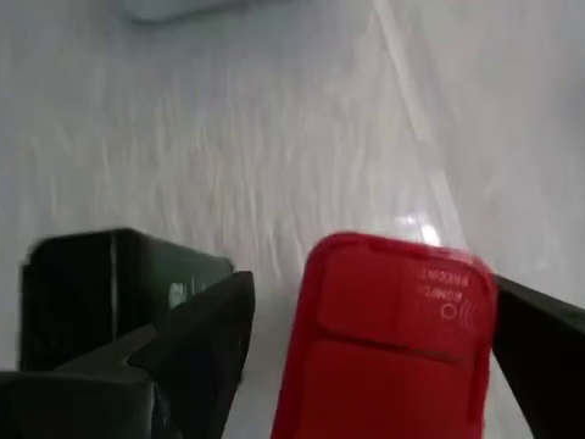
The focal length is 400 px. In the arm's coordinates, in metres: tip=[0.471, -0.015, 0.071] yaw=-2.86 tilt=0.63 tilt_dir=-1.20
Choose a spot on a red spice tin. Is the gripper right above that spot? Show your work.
Red spice tin: at (388, 329)
Spot straight below the gripper: (370, 289)
Error right in the picture ≈ 0.003 m
Error up in the picture ≈ -0.010 m
Picture right, in the arm's axes = (cos(yaw), sin(yaw)) = (cos(-2.86), sin(-2.86)) = (-0.961, -0.278)
Picture up, in the arm's axes = (-sin(yaw), cos(yaw)) = (0.278, -0.961)
Move = error right × picture right + error up × picture up = 0.003 × (-0.961, -0.278) + (-0.010) × (0.278, -0.961) = (-0.006, 0.009) m
Goal = tip + move = (0.471, -0.015) + (-0.006, 0.009) = (0.465, -0.006) m
Distance to move = √((-0.006)² + 0.009²) = 0.011 m
Lined up (within 0.02 m)? 0.011 < 0.02, so yes
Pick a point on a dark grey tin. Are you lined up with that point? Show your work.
Dark grey tin: at (107, 293)
Spot straight below the gripper: (370, 289)
Error right in the picture ≈ -0.065 m
Error up in the picture ≈ -0.003 m
Picture right, in the arm's axes = (cos(yaw), sin(yaw)) = (cos(-2.86), sin(-2.86)) = (-0.961, -0.278)
Picture up, in the arm's axes = (-sin(yaw), cos(yaw)) = (0.278, -0.961)
Move = error right × picture right + error up × picture up = -0.065 × (-0.961, -0.278) + (-0.003) × (0.278, -0.961) = (0.062, 0.021) m
Goal = tip + move = (0.471, -0.015) + (0.062, 0.021) = (0.533, 0.006) m
Distance to move = √(0.062² + 0.021²) = 0.065 m
Lined up (within 0.02 m)? 0.065 ≥ 0.02, so no
